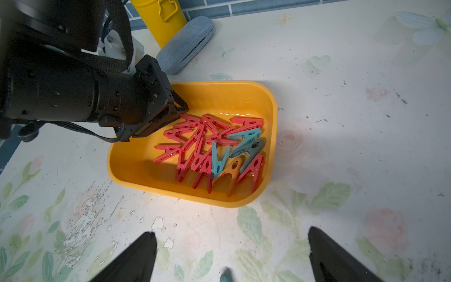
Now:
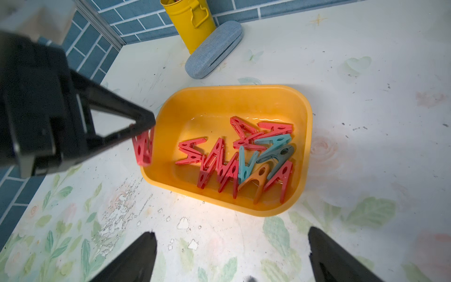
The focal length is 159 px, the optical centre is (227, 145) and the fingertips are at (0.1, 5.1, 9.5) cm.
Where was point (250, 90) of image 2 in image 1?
[221, 86]
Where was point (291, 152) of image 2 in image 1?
[262, 146]
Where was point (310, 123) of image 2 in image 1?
[276, 117]
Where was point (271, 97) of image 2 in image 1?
[242, 93]
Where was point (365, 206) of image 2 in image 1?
[326, 190]
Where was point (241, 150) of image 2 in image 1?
[213, 145]
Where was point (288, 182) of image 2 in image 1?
[258, 174]
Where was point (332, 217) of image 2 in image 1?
[298, 203]
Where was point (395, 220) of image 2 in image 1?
[350, 200]
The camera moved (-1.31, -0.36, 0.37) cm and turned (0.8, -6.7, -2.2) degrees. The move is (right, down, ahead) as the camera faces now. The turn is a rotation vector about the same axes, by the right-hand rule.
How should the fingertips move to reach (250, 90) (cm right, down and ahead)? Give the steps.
Same point in image 1: (221, 86)
Lens distortion: small
With the camera's turn undone = (221, 86) rotated by (-0.8, 6.7, 2.2) degrees = (242, 88)
Disparity in x = 242 − 250 = -8 px, too small to triangulate
Estimated depth ≈ 24.5 cm
Right of the camera ≈ 3.5 cm
Down from the camera ≈ -7.9 cm
From the fingertips = (right, down, depth) − fingertips = (3.5, -7.9, 24.5) − (0.1, 5.1, 9.5) = (3.4, -13.0, 15.0) cm
Would the fingertips close on that exact spot? no
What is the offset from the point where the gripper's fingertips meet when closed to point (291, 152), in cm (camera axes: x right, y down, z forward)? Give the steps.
Same point in image 1: (262, 146)
Lens distortion: small
With the camera's turn undone = (262, 146) rotated by (-0.8, 6.7, 2.2) degrees = (282, 150)
Disparity in x = 282 − 291 = -9 px, too small to triangulate
Estimated depth ≈ 24.1 cm
Right of the camera = (x − centre x) × depth / focal length = (291 − 227) × 24.1 / 159 = 9.7 cm
Down from the camera = (y − centre y) × depth / focal length = (152 − 145) × 24.1 / 159 = 1.1 cm
From the fingertips = (right, down, depth) − fingertips = (9.7, 1.1, 24.1) − (0.1, 5.1, 9.5) = (9.6, -4.0, 14.6) cm
Would the fingertips close on that exact spot? no
